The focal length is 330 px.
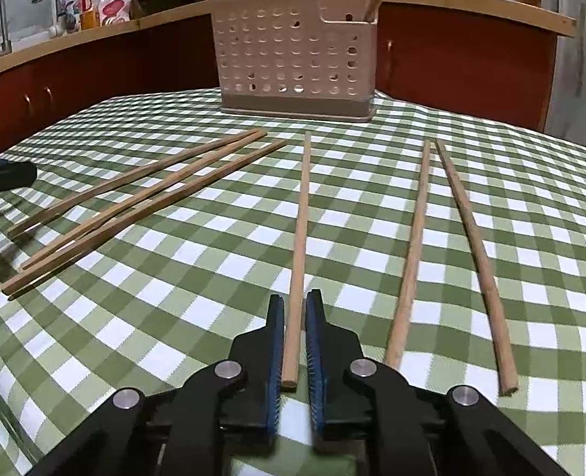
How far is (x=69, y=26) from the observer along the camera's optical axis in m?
0.871

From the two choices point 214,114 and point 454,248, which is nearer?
point 454,248

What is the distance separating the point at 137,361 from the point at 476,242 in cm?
16.9

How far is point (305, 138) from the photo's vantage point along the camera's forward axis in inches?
11.19

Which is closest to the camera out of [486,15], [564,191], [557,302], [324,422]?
[324,422]

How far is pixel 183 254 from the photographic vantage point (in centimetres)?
16.4

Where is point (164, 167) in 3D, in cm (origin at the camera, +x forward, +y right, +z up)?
(25.6, -10.7, 5.8)

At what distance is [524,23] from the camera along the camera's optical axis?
0.398 meters

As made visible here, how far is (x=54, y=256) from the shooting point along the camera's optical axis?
152 mm

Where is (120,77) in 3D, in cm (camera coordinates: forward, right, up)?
(81.1, -52.2, 47.9)

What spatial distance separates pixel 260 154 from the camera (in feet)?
0.843

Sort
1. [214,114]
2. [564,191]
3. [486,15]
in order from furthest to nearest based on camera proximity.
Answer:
[486,15], [214,114], [564,191]

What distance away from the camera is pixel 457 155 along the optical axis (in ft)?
0.827

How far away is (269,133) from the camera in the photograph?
30.3cm

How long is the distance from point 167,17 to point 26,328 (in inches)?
36.22

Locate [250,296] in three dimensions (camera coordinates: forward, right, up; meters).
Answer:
(0.141, -0.018, -0.025)

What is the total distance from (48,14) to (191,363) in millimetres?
1613

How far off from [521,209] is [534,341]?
113mm

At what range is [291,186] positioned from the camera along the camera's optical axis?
0.218 meters

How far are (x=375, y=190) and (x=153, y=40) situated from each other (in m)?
0.941

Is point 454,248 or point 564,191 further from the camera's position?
point 564,191

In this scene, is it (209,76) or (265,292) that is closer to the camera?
(265,292)

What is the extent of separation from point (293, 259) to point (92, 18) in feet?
4.497
